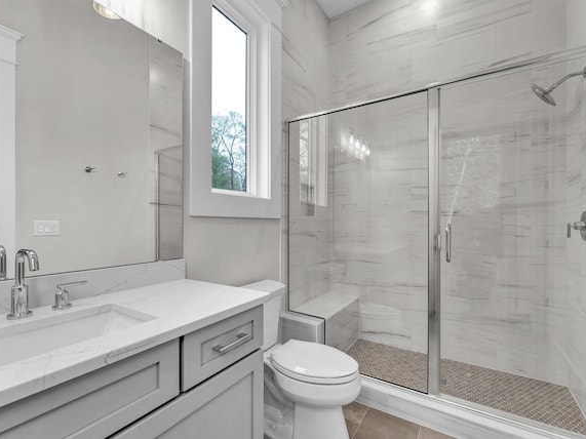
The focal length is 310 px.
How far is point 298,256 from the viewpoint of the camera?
2.32m

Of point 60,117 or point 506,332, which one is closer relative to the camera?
point 60,117

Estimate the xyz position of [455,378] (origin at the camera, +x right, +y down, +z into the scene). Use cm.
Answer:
(97, 95, 187)

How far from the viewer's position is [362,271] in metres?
2.39

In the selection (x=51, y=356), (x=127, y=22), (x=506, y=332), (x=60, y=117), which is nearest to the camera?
(x=51, y=356)

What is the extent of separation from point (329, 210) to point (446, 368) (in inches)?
50.6

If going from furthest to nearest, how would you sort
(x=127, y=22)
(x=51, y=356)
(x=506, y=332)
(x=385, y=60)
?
(x=385, y=60) → (x=506, y=332) → (x=127, y=22) → (x=51, y=356)

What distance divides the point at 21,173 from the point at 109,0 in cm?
76

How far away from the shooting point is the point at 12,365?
1.76 ft

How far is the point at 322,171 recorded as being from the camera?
242 centimetres

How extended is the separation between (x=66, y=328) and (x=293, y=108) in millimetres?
1989

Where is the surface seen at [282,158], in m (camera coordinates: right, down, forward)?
(-0.08, -0.44, 2.22)

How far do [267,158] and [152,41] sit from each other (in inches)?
36.8

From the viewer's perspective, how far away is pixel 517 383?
1.89 meters

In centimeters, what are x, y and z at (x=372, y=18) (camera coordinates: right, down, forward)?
(68, -174, 268)

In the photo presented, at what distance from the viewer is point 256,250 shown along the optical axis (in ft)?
6.40

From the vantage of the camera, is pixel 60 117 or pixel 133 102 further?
pixel 133 102

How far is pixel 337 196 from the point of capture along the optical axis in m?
2.44

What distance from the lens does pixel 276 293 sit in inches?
69.6

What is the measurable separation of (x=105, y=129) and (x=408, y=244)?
203 centimetres

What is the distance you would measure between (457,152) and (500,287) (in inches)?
36.4

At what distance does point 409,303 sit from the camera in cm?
233

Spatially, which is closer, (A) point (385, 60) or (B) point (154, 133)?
(B) point (154, 133)
